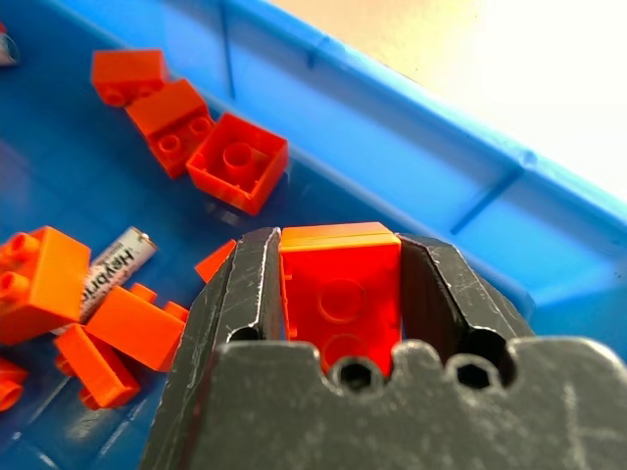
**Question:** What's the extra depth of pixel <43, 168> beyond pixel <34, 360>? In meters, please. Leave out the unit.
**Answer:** 0.033

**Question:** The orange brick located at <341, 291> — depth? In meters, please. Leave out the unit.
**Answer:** 0.100

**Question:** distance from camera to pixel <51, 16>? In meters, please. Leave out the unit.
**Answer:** 0.209

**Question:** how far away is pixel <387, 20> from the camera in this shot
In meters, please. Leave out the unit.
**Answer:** 0.231

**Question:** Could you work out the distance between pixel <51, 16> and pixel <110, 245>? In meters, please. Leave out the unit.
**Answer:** 0.142

